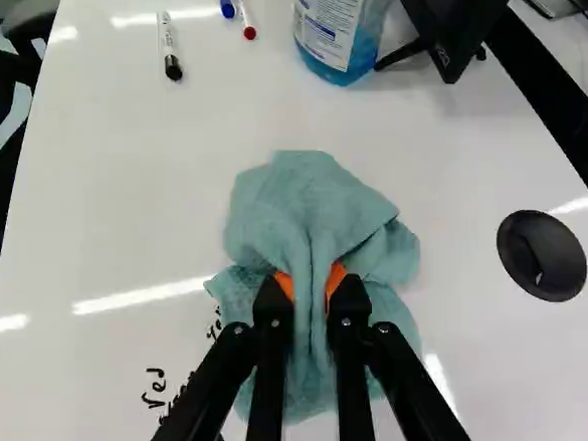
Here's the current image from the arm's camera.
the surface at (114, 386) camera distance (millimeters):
188
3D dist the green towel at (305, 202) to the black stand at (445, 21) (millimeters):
240
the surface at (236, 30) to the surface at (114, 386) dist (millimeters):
424
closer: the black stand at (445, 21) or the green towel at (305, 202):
green towel
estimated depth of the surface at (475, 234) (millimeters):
223
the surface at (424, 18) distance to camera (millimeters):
256
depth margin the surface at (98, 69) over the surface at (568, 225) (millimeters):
96
